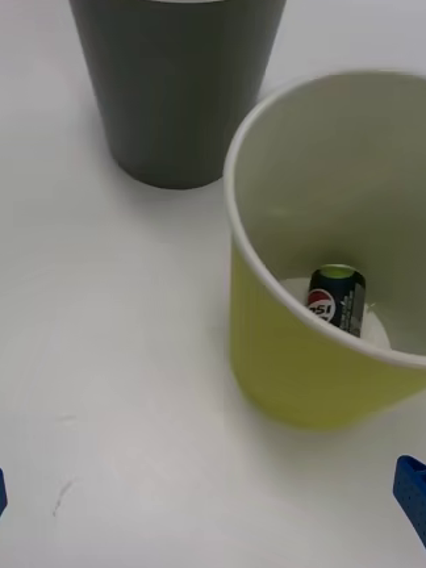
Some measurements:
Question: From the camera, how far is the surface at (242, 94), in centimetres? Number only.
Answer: 47.8

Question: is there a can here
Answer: Yes

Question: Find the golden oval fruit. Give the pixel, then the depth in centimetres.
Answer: Not in the image

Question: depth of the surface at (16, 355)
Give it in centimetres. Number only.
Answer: 46.5

